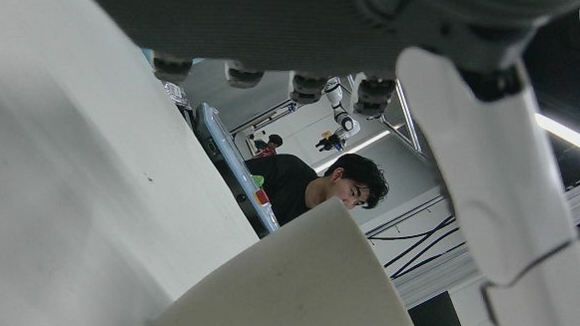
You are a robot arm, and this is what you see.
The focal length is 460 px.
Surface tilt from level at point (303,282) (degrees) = 86
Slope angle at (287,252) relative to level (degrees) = 84
